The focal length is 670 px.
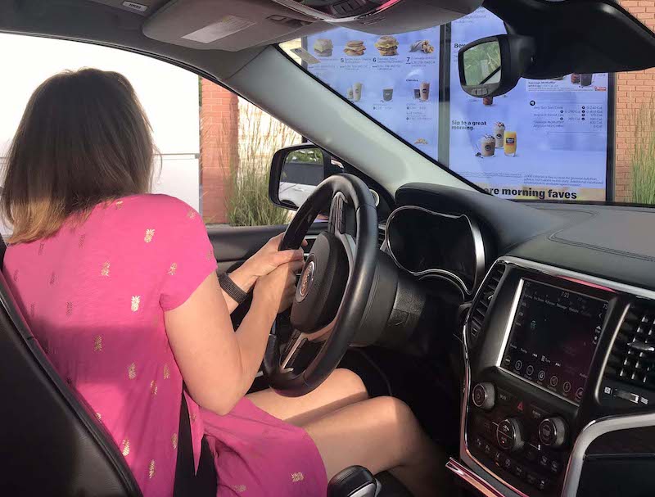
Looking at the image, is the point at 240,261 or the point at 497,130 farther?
the point at 497,130

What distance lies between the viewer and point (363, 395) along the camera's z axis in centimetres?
204

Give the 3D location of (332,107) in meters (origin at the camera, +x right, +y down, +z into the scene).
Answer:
(0.02, -0.47, 2.26)

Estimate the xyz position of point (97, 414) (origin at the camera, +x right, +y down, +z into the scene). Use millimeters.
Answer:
(-406, 293, 1184)

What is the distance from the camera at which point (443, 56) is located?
650 centimetres

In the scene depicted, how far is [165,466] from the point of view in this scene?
1.28 metres

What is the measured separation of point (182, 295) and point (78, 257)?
7.6 inches

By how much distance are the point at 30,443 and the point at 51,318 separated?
8.5 inches

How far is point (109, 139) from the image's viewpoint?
50.7 inches

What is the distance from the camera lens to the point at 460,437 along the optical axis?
1.53 meters

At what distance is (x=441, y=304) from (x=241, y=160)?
4.99 m

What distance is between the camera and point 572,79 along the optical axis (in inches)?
271

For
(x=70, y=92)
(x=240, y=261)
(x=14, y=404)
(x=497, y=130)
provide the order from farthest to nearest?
(x=497, y=130) > (x=240, y=261) > (x=70, y=92) > (x=14, y=404)

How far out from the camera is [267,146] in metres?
6.29

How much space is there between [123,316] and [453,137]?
5.32 meters

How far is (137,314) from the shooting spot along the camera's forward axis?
1.19 meters

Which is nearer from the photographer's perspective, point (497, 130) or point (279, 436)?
point (279, 436)

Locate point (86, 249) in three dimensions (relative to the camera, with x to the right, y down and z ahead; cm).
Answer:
(-42, 0, 117)

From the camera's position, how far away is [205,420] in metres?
1.63

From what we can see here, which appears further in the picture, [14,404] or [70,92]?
[70,92]

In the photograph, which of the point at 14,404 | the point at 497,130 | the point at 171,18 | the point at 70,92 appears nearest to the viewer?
the point at 14,404

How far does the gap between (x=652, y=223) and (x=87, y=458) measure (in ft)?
4.68

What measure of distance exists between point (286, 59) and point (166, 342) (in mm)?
1259
